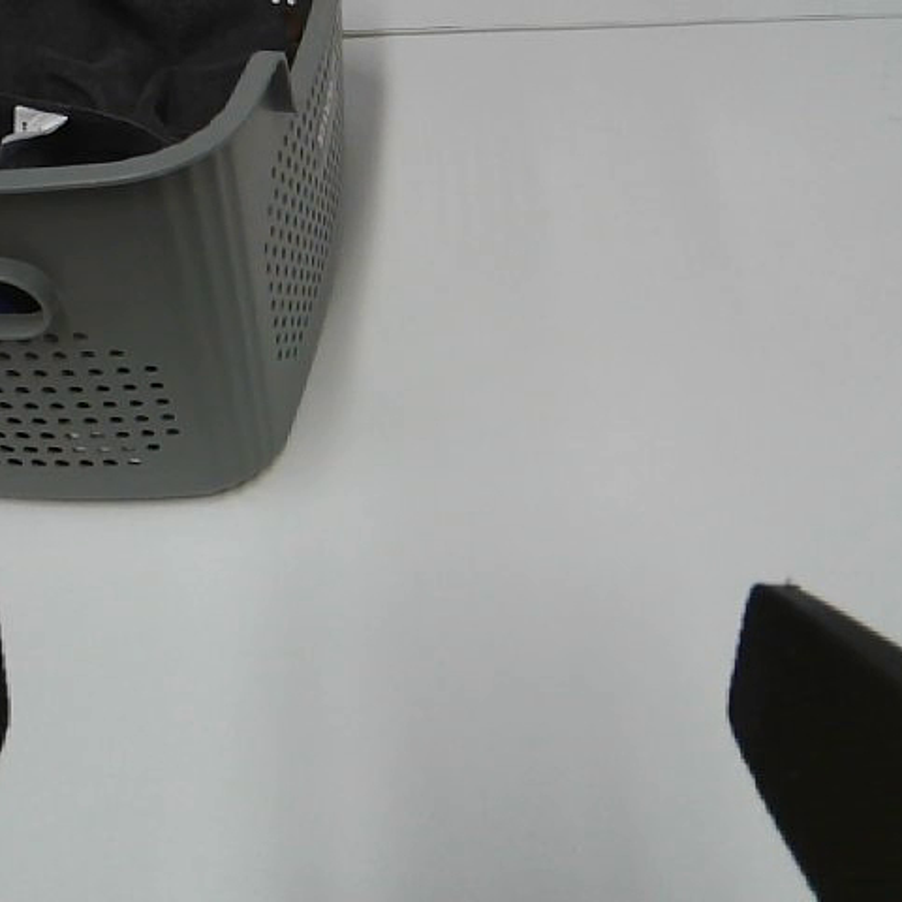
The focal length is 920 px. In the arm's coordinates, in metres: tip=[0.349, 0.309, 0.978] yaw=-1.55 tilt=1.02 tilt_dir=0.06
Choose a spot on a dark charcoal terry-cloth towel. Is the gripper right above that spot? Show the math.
Dark charcoal terry-cloth towel: at (94, 77)
Spot straight below the gripper: below the picture
Error right in the picture ≈ -0.147 m
Error up in the picture ≈ 0.381 m
Picture right, in the arm's axes = (cos(yaw), sin(yaw)) = (cos(-1.55), sin(-1.55)) = (0.021, -1.000)
Picture up, in the arm's axes = (-sin(yaw), cos(yaw)) = (1.000, 0.021)
Move = error right × picture right + error up × picture up = -0.147 × (0.021, -1.000) + 0.381 × (1.000, 0.021) = (0.378, 0.155) m
New position = tip + move = (0.349, 0.309) + (0.378, 0.155) = (0.727, 0.464) m
Distance to move = √(0.378² + 0.155²) = 0.409 m
Lined up (within 0.02 m)? 0.409 ≥ 0.02, so no
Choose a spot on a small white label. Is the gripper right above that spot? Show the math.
Small white label: at (38, 123)
Spot straight below the gripper: below the picture
Error right in the picture ≈ -0.158 m
Error up in the picture ≈ 0.319 m
Picture right, in the arm's axes = (cos(yaw), sin(yaw)) = (cos(-1.55), sin(-1.55)) = (0.021, -1.000)
Picture up, in the arm's axes = (-sin(yaw), cos(yaw)) = (1.000, 0.021)
Move = error right × picture right + error up × picture up = -0.158 × (0.021, -1.000) + 0.319 × (1.000, 0.021) = (0.316, 0.165) m
New position = tip + move = (0.349, 0.309) + (0.316, 0.165) = (0.665, 0.474) m
Distance to move = √(0.316² + 0.165²) = 0.356 m
Lined up (within 0.02 m)? 0.356 ≥ 0.02, so no
